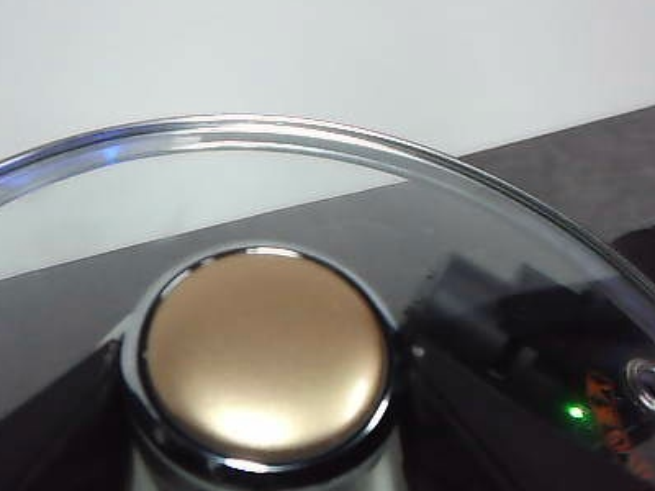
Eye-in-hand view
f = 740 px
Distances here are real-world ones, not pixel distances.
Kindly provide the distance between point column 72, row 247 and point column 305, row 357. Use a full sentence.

Point column 72, row 247 and point column 305, row 357 sit about 59.9 centimeters from each other.

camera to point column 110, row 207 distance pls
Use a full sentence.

Looking through the camera, point column 110, row 207 is about 63.7 centimeters away.

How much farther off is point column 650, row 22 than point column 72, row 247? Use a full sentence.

The camera's distance to point column 650, row 22 is greater than its distance to point column 72, row 247 by 41.3 centimeters.

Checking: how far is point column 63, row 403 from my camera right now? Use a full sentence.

The distance from the camera to point column 63, row 403 is 10.0 centimeters.

